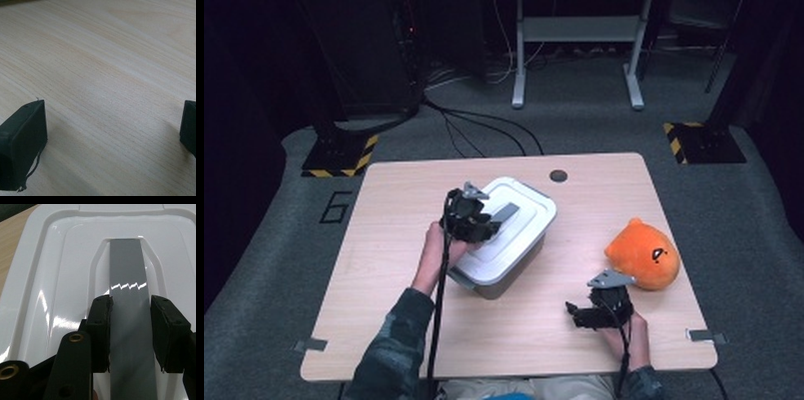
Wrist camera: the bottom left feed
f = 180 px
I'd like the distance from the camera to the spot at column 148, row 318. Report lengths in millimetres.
103 mm
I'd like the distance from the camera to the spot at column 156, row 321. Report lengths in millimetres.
90 mm
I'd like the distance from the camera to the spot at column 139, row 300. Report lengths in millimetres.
114 mm
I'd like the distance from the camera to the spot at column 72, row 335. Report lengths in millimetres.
75 mm
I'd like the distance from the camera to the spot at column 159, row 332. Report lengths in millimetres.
84 mm
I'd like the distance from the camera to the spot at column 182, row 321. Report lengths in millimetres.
74 mm
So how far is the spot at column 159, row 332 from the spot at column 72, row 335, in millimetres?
42 mm
